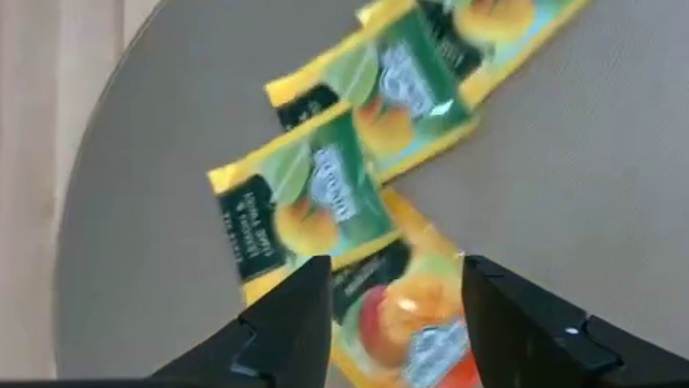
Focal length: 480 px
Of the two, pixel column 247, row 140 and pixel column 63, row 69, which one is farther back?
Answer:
Pixel column 63, row 69
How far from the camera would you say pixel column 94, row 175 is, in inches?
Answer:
9.8 in
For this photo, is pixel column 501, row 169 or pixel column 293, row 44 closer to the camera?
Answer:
Pixel column 501, row 169
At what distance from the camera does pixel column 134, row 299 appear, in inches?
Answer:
9.0 in
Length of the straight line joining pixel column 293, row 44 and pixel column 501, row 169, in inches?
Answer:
4.4 in
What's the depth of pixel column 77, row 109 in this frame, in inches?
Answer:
10.4 in
